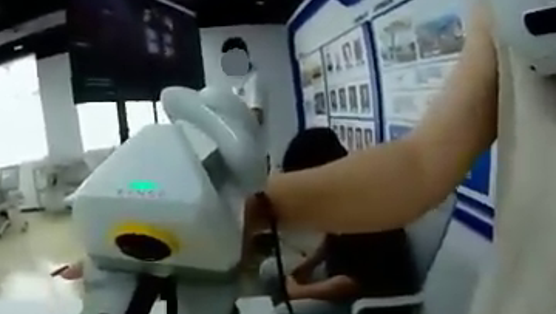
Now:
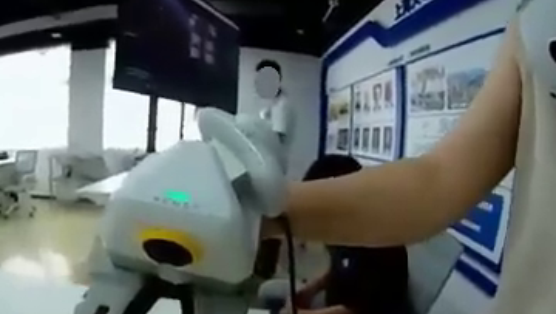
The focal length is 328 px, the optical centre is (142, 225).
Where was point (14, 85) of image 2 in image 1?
out of view
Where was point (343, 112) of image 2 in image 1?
[316, 75]
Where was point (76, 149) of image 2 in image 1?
[57, 157]
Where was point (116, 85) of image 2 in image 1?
[77, 98]
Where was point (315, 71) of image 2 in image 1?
[282, 40]
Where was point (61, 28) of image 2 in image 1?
[21, 40]
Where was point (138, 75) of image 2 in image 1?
[99, 84]
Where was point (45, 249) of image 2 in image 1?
[44, 263]
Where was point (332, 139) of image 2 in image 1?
[310, 105]
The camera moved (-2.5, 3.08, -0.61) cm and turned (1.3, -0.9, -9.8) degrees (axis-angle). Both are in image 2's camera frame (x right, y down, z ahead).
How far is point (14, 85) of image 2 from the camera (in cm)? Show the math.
In image 1: out of view, so can't triangulate
Depth ≈ 506.5 cm
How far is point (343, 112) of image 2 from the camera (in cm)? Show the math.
In image 1: (316, 75)
Lens distortion: too large to triangulate
Depth ≈ 308.8 cm
